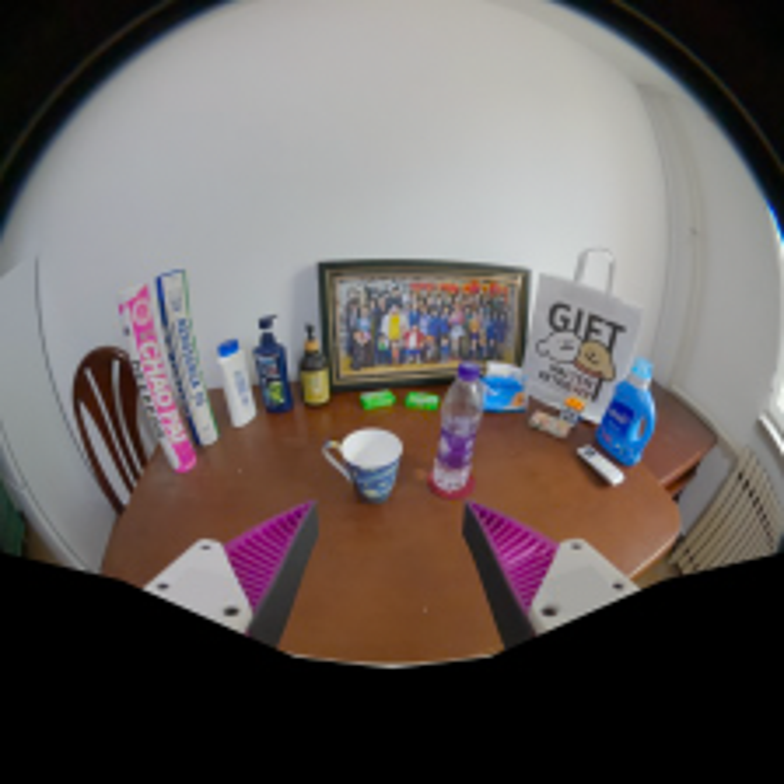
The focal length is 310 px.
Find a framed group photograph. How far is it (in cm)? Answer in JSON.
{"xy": [383, 323], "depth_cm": 79.3}
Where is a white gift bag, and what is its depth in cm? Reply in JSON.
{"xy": [582, 337], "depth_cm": 66.2}
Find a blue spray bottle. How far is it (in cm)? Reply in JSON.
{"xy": [271, 355], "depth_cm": 65.0}
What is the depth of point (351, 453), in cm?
48.8
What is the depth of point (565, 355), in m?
0.71
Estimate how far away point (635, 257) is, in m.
0.92
